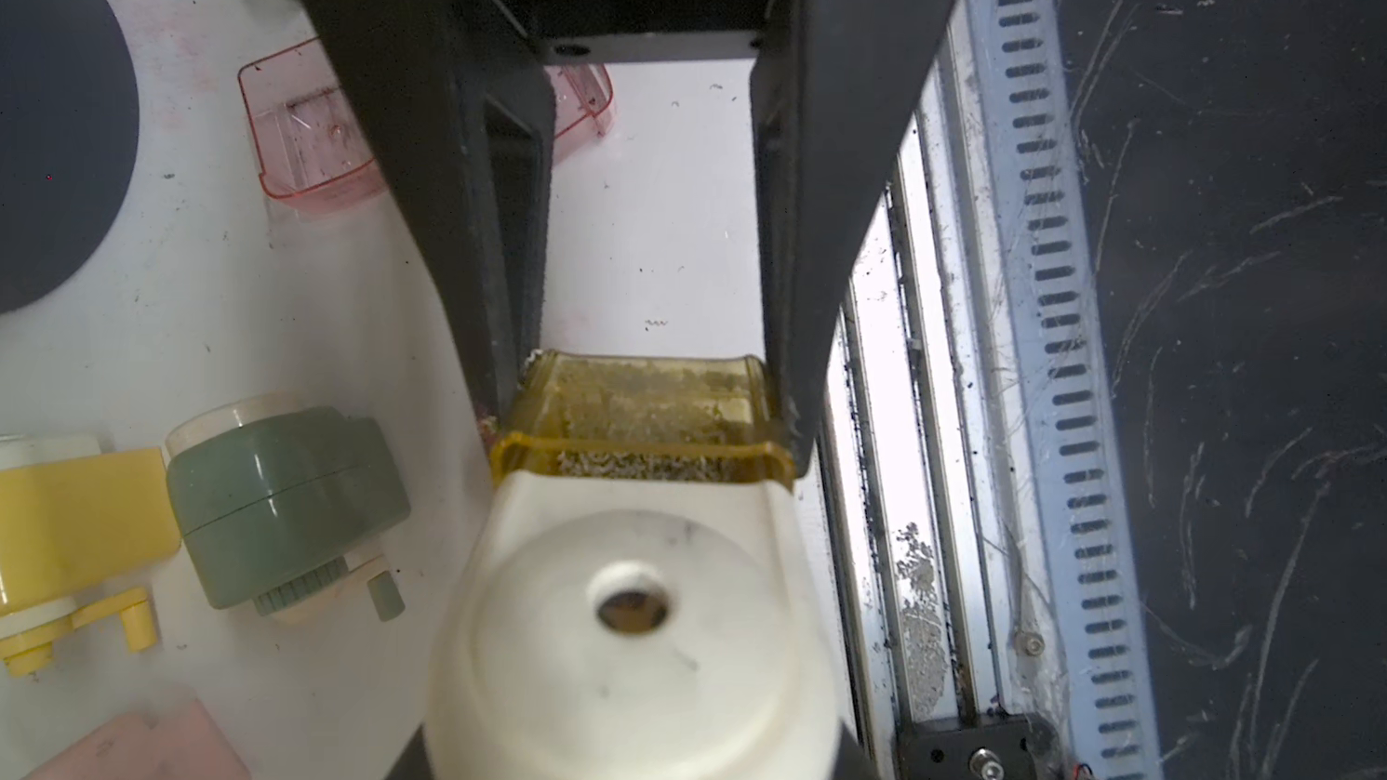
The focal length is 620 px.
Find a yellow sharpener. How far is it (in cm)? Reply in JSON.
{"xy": [32, 519], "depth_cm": 24.0}
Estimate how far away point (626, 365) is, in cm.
11.6
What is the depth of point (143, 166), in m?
0.307
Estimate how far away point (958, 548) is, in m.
0.291
